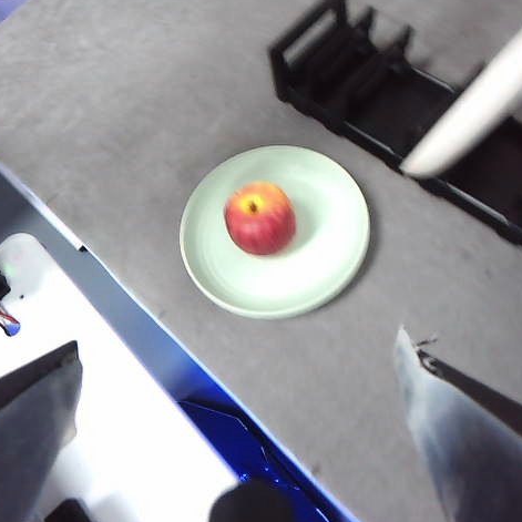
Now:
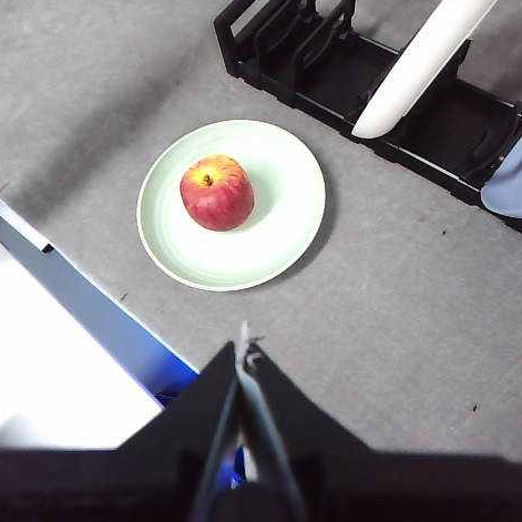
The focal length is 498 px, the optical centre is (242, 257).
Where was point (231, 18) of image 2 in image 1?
[284, 44]
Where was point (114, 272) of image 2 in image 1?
[155, 288]
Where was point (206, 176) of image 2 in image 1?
[251, 203]
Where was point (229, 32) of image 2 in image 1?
[281, 58]
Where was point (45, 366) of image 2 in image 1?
[84, 376]
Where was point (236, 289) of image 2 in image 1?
[273, 315]
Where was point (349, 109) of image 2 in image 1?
[397, 141]
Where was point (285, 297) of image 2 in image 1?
[321, 326]
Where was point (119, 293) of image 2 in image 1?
[157, 309]
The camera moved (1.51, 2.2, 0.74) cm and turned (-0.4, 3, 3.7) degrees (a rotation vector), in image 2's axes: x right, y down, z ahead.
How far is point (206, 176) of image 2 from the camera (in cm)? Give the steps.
In image 1: (251, 203)
Lens distortion: small
Corrected for the turn = (251, 203) rotated by (0.4, -3, -3.7) degrees = (221, 200)
Parallax in y = 200 − 176 = 24 px
Pixels from centre = 200 − 257 = -57 px
Depth = (focal length × move down − pixels from centre × move ahead) ÷ parallax = (498 × 2.2 − (-57) × 0.74) ÷ 24 = (1095.6 − (-42.18)) ÷ 24 = 1137.78 ÷ 24 = 47.4 cm
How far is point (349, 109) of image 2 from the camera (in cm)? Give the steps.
In image 1: (397, 141)
Lens distortion: small
Corrected for the turn = (397, 141) rotated by (0.4, -3, -3.7) degrees = (361, 130)
Parallax in y = 130 − 109 = 21 px
Pixels from centre = 130 − 257 = -127 px
Depth = (focal length × move down − pixels from centre × move ahead) ÷ parallax = (498 × 2.2 − (-127) × 0.74) ÷ 21 = (1095.6 − (-93.98)) ÷ 21 = 1189.58 ÷ 21 = 56.6 cm
